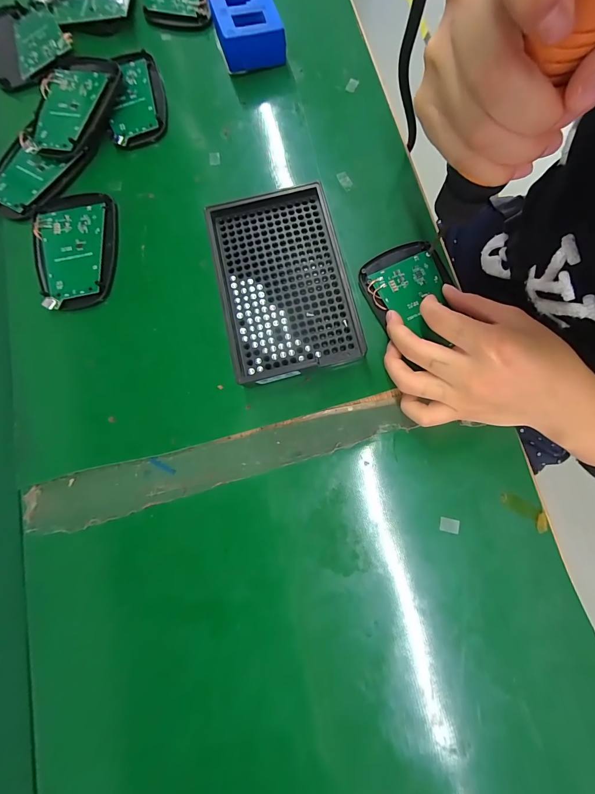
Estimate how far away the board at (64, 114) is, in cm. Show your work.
Edge pixels: (90, 58), (53, 158)
True size ≈ 9.0 cm
Apparent size = √((90 − 53)² + (158 − 58)²) = 107 px
Focal length ≈ 340 px
Distance = focal length × true size ÷ apparent size = 340 × 9.0 ÷ 107 = 28.6 cm
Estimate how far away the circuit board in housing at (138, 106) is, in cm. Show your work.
Edge pixels: (135, 53), (139, 148)
True size ≈ 8.3 cm
Apparent size = √((139 − 135)² + (148 − 53)²) = 95 px
Distance = focal length × true size ÷ apparent size = 340 × 8.3 ÷ 95 = 29.7 cm
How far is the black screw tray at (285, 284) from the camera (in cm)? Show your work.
Edge pixels: (261, 195), (301, 373)
True size ≈ 13.5 cm
Apparent size = √((301 − 261)² + (373 − 195)²) = 182 px
Distance = focal length × true size ÷ apparent size = 340 × 13.5 ÷ 182 = 25.2 cm
